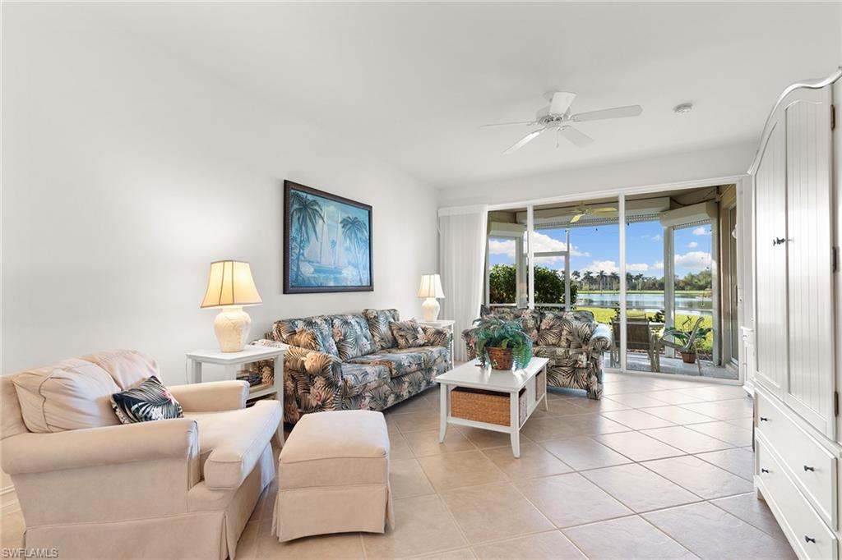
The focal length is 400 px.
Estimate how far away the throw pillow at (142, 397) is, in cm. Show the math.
Edges: (118, 419), (171, 393)
Physical size ≈ 26.8 cm
Apparent size = √((171 − 118)² + (419 − 393)²) = 59 px
Depth = focal length × physical size ÷ apparent size = 400 × 26.8 ÷ 59 = 181.7 cm
